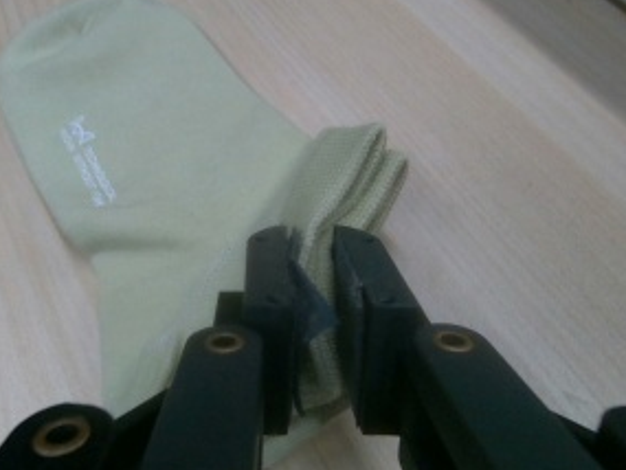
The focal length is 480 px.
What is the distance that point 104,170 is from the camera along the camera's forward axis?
15.8 cm

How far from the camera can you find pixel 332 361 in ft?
0.273

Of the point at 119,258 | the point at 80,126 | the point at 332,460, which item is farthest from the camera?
the point at 80,126

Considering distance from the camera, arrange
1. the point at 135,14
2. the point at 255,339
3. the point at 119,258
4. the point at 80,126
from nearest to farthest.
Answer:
the point at 255,339, the point at 119,258, the point at 80,126, the point at 135,14

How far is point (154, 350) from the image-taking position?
0.390ft

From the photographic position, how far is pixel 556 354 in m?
0.125

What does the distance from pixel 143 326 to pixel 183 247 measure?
0.026 meters

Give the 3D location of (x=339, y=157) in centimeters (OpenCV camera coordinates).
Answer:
(0.6, -1.9, 11.6)

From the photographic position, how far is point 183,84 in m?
0.173

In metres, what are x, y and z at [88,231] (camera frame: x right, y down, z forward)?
(-0.073, -0.001, 0.148)

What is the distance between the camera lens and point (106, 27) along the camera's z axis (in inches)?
7.45

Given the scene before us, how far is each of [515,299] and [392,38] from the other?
3.97 inches

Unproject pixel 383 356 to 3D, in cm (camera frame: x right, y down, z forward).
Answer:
(1.0, 1.8, 7.3)

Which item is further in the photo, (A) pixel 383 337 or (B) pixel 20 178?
(B) pixel 20 178

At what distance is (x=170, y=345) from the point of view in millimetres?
115

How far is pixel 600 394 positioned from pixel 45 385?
0.144 m

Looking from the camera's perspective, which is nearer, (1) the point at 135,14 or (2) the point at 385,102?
(2) the point at 385,102

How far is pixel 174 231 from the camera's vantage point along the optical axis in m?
0.147

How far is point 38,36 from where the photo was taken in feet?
0.623

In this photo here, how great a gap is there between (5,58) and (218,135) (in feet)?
0.348

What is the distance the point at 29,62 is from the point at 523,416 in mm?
210

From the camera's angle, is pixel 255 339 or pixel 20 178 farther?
pixel 20 178

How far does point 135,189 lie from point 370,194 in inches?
3.21
